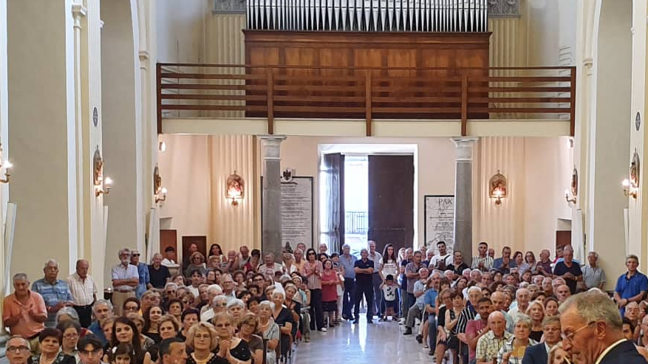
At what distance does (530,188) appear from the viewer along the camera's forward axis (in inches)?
964

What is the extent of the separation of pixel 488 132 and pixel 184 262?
6.56 meters

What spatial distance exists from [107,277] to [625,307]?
9.37 m

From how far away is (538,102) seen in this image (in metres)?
21.5

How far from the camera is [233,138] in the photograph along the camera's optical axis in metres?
24.7

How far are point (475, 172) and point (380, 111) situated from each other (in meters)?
3.55

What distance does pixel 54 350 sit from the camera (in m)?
8.44

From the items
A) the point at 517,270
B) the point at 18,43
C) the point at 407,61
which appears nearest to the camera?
the point at 18,43

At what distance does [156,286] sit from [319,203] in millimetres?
7648

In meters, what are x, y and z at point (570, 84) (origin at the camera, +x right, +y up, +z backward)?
(4.64, 1.84, -21.73)

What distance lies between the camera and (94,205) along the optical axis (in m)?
16.6

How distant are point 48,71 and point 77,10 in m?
1.16

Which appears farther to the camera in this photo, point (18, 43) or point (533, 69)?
point (533, 69)

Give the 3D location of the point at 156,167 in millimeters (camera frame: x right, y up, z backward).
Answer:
(-2952, 244, -21013)

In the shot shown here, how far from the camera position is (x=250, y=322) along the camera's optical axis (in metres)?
11.7

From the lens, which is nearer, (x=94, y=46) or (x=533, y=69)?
(x=94, y=46)

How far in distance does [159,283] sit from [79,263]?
4.24m

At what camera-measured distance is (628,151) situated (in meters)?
19.0

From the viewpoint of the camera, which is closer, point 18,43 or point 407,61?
point 18,43

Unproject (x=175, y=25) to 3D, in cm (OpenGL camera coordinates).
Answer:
(-285, 301, -2317)

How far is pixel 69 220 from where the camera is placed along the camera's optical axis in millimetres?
15051

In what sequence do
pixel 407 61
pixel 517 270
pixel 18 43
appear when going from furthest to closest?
pixel 407 61, pixel 517 270, pixel 18 43

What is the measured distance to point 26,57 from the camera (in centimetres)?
1496
